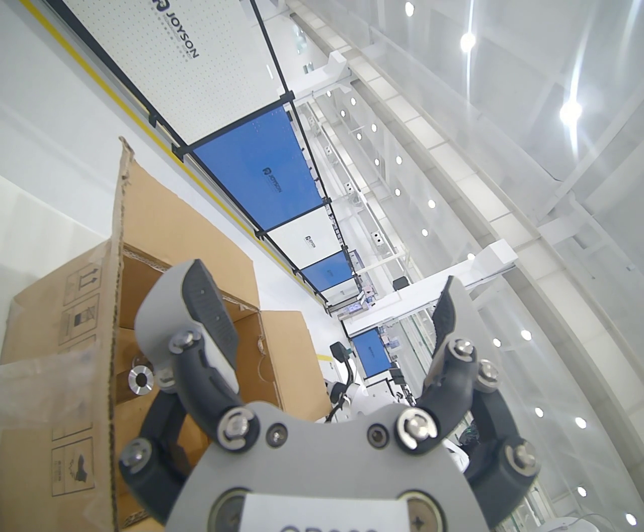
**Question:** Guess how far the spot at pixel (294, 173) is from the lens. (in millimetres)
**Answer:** About 2811 millimetres from the camera.

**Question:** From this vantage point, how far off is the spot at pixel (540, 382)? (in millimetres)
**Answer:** Around 5096 millimetres.

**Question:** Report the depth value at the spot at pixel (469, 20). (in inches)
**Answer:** 144.3 inches from the camera.

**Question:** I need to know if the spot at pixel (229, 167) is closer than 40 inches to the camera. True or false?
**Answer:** false

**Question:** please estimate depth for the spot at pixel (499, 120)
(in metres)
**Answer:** Close to 4.251 metres.

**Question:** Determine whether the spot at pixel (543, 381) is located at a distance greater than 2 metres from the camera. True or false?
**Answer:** true

